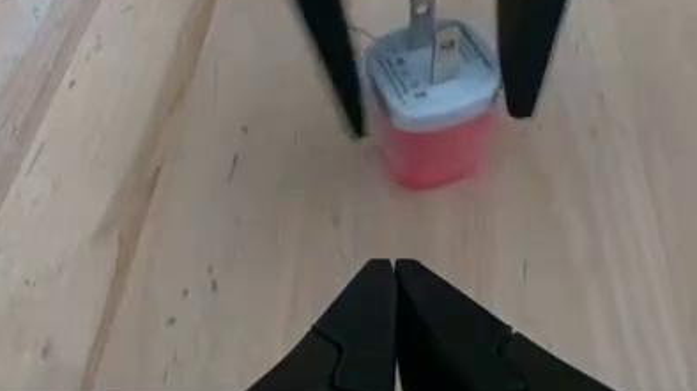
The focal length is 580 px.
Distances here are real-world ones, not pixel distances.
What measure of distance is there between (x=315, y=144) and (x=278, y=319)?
0.181ft

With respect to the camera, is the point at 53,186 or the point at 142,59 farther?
the point at 142,59

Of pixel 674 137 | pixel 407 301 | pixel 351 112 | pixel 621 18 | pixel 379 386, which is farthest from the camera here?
pixel 621 18

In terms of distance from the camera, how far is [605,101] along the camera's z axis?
0.568ft

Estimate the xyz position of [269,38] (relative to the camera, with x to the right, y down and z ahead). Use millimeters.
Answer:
(-28, -55, 200)

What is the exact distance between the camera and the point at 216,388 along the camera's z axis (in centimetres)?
13.7

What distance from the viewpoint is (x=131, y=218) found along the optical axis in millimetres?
164

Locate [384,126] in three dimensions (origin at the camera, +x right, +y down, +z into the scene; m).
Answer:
(0.009, -0.018, 0.147)

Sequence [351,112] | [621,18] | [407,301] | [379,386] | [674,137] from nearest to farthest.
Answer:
[379,386]
[407,301]
[351,112]
[674,137]
[621,18]

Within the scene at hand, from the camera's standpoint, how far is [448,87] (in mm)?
136

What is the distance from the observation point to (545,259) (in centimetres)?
14.8

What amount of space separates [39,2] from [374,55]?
156 mm

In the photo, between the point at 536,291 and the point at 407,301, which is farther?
the point at 536,291

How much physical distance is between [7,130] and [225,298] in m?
0.102

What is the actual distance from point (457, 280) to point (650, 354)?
0.046 meters

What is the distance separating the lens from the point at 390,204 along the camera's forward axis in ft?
0.525

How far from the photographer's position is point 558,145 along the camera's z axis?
6.54 inches

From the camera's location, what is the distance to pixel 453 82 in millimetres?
136

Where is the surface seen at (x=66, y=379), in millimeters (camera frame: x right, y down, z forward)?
(-70, 46, 141)

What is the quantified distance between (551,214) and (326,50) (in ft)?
0.244

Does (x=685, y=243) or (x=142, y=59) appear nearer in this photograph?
(x=685, y=243)

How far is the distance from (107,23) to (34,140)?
0.055m

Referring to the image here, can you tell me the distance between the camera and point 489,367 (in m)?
0.065
